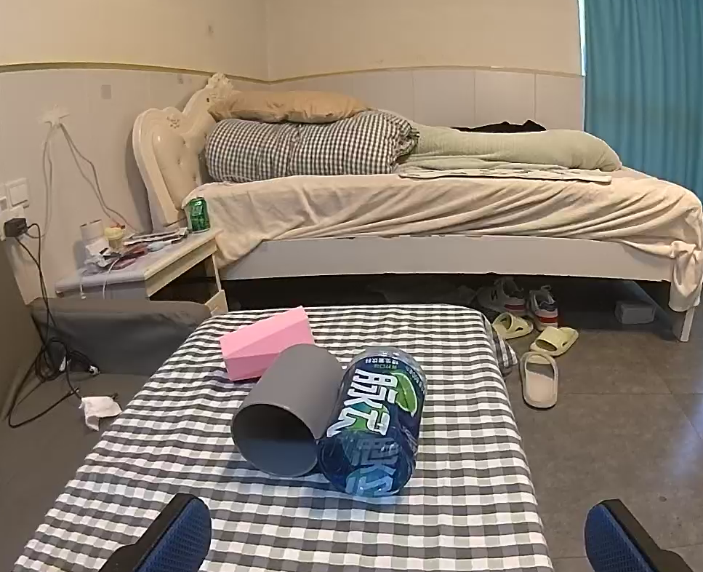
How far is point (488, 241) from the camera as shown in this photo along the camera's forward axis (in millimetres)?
1459

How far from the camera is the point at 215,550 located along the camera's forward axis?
25.4 cm

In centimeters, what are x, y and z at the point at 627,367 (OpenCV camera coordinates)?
(93.1, 24.7, 129.6)

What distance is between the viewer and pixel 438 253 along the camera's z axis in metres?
1.506

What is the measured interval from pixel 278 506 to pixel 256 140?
66.78 inches

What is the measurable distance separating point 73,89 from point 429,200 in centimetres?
131.3

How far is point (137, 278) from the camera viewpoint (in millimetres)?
1136

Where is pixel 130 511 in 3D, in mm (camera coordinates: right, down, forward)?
(-180, 166, 289)

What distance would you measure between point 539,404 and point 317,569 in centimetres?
108.0

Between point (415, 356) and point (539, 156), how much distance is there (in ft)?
5.466

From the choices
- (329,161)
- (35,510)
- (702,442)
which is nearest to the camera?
(35,510)

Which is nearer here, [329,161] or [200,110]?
[329,161]

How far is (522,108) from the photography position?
2637 millimetres

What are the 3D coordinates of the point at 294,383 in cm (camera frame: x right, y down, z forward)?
(-4.4, 7.2, 33.2)

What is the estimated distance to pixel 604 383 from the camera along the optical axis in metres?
1.224

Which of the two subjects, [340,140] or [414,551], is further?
[340,140]

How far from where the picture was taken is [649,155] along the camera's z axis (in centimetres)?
254.3

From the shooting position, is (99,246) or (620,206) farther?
(620,206)

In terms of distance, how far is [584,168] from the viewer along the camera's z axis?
1.819m

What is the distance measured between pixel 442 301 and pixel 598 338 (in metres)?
0.643

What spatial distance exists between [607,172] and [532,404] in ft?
4.108

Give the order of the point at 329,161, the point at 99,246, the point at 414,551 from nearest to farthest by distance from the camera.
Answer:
the point at 414,551 → the point at 99,246 → the point at 329,161

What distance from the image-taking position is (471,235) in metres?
1.467
